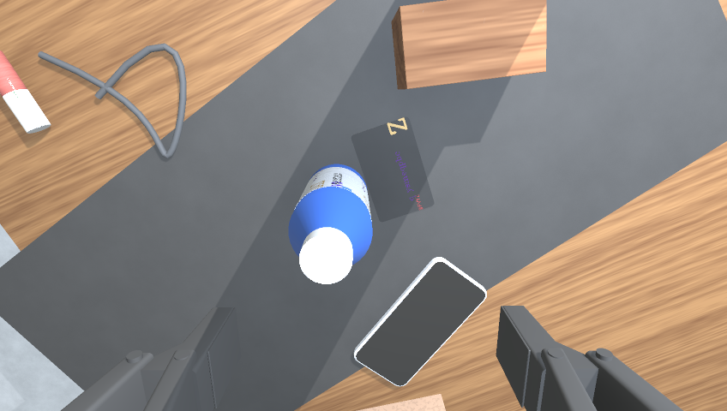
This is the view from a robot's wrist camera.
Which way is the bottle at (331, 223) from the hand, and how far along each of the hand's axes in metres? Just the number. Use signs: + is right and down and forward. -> [-0.022, -0.017, 0.085]
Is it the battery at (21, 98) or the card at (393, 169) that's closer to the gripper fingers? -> card
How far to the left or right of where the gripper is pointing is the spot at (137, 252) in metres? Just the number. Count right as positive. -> -0.218
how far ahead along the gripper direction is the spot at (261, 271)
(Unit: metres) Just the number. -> 0.212
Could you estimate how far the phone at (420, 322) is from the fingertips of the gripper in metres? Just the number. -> 0.250
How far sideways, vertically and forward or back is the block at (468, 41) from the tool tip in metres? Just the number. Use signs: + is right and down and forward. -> [0.070, -0.127, 0.154]
